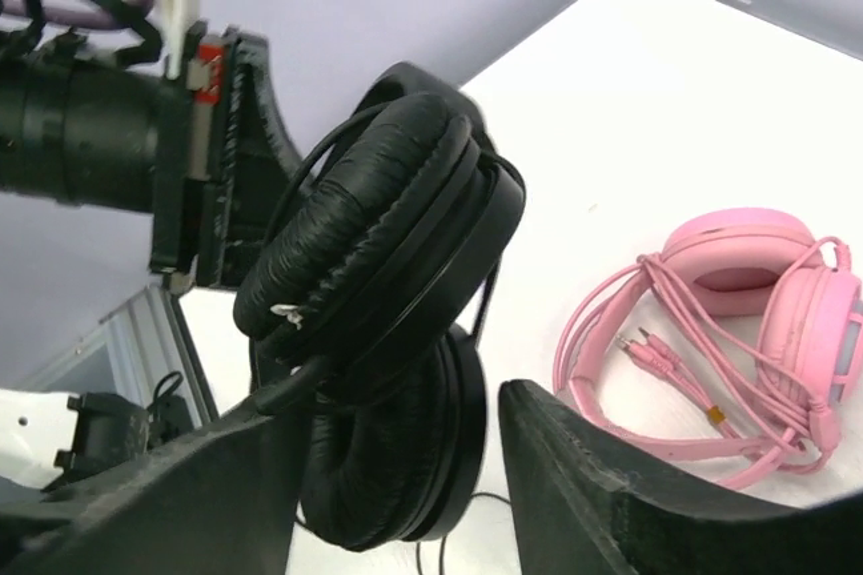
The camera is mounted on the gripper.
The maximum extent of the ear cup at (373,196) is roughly 2.8 inches.
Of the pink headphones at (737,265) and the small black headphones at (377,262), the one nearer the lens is the small black headphones.
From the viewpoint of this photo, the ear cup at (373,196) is 4.9 inches away.
